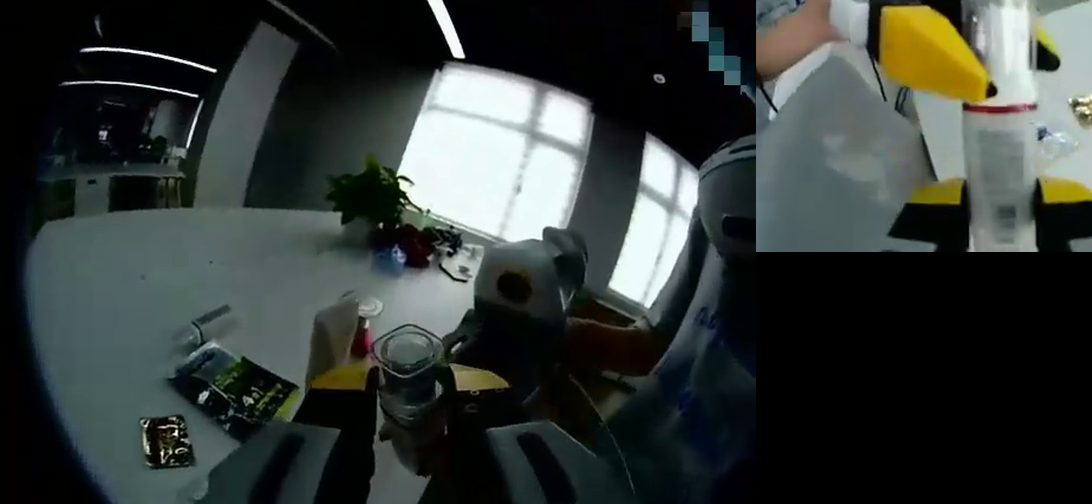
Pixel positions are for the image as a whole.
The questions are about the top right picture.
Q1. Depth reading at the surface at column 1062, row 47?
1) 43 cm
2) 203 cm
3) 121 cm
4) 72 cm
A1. 1) 43 cm

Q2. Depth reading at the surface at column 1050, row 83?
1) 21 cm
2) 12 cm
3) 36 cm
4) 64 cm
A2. 3) 36 cm

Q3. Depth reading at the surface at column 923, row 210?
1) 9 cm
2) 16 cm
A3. 1) 9 cm

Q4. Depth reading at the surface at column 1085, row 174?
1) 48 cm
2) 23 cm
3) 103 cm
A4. 2) 23 cm

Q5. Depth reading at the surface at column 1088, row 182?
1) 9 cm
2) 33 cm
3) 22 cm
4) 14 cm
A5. 3) 22 cm

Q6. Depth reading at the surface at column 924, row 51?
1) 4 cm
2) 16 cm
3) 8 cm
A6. 3) 8 cm

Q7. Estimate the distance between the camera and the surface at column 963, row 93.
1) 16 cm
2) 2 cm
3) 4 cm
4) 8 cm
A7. 4) 8 cm

